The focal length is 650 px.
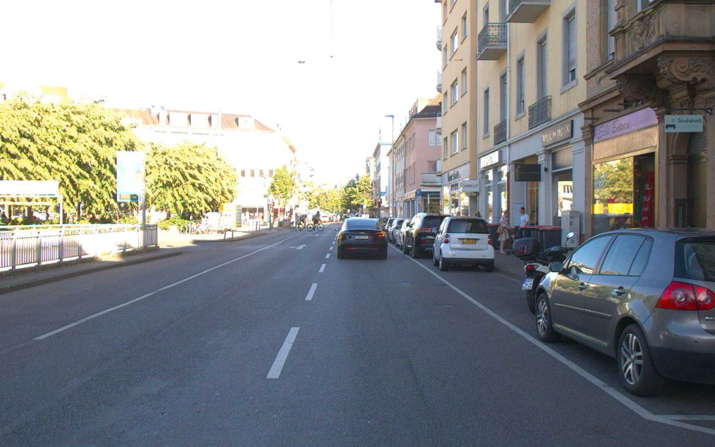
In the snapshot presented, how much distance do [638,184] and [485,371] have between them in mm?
12233

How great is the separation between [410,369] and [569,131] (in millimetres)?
15777

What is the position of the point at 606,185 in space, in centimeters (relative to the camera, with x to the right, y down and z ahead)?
(711, -103, 1837)

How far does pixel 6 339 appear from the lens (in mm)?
8248

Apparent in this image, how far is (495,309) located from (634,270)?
5091 millimetres

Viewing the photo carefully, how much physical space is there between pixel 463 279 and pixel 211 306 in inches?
285

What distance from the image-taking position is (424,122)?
6693 centimetres

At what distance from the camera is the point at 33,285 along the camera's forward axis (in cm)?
1520

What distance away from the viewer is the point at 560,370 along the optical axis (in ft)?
21.7

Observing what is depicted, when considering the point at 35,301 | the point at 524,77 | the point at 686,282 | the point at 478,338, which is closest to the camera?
the point at 686,282

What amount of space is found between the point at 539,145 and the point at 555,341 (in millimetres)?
16672

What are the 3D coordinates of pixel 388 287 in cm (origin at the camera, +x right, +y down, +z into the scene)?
(68, 134, 1416)

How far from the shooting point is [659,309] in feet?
18.4

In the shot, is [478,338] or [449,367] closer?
[449,367]

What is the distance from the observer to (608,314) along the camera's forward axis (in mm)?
6501

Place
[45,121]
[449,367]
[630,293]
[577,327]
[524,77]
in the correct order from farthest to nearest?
[45,121], [524,77], [577,327], [449,367], [630,293]

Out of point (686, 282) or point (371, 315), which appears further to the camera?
point (371, 315)

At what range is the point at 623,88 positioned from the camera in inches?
552

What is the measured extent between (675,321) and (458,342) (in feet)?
10.3

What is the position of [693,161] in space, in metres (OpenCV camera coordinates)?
(7.19, -1.27, 13.74)

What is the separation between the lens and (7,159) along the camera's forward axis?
31689 millimetres

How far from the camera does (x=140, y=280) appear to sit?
15948mm
